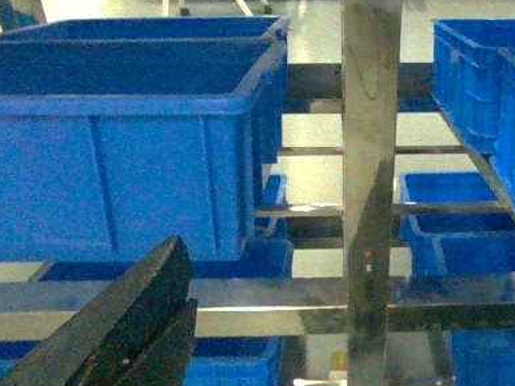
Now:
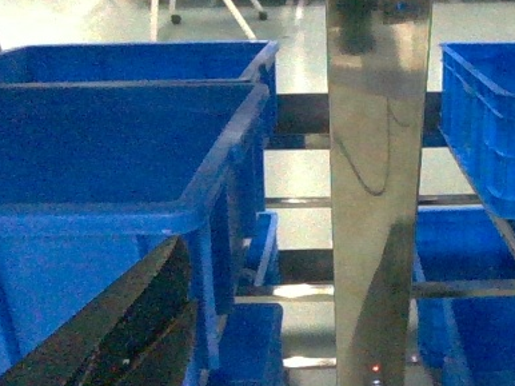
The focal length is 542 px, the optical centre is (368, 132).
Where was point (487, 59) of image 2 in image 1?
[474, 33]
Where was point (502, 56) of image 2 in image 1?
[487, 31]
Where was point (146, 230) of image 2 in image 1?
[208, 110]
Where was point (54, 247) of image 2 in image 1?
[141, 127]
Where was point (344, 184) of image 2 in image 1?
[352, 52]
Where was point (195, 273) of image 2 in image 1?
[239, 154]
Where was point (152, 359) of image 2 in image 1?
on the gripper
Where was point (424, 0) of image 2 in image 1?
out of view
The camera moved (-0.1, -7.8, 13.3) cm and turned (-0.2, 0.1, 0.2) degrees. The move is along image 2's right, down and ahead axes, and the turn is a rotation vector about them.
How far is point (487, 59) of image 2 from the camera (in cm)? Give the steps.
Same point in image 1: (474, 33)
Lens distortion: small
Without the rotation = (474, 33) rotated by (0.2, -0.1, -0.2) degrees = (473, 31)
Parallax in y = 31 − 59 = -28 px
Pixels from centre = 31 − 132 = -101 px
Depth = (focal length × move down − pixels from centre × move ahead) / parallax = (542 × (-7.8) − (-101) × 13.3) / (-28) = (-4227.6 − (-1343.3)) / (-28) = -2884.3 / (-28) = 103.0 cm
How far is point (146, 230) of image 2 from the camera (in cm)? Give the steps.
Same point in image 1: (208, 110)
Lens distortion: small
Without the rotation = (208, 110) rotated by (0.2, -0.1, -0.2) degrees = (207, 109)
Parallax in y = 109 − 230 = -121 px
Pixels from centre = 109 − 132 = -23 px
Depth = (focal length × move down − pixels from centre × move ahead) / parallax = (542 × (-7.8) − (-23) × 13.3) / (-121) = (-4227.6 − (-305.9)) / (-121) = -3921.7 / (-121) = 32.4 cm
